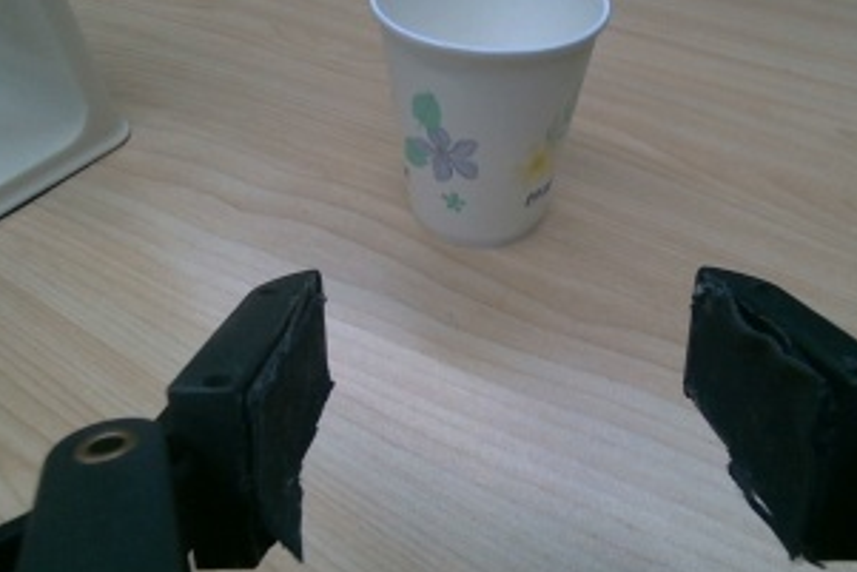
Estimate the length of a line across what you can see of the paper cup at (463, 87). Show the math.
Actual size ≈ 5.9 cm
Opposite edges: (388, 63), (570, 122)
Size in pixels = √((570 - 388)² + (122 - 63)²) = 191 px
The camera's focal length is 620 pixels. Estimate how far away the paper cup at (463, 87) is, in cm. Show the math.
Depth = focal length · actual size / size in pixels = 620 · 5.9 / 191 = 19.2 cm
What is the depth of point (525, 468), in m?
0.170
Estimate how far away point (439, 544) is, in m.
0.155
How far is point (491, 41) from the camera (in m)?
0.222
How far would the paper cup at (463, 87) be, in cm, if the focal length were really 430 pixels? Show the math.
Depth = focal length · actual size / size in pixels = 430 · 5.9 / 191 = 13.3 cm
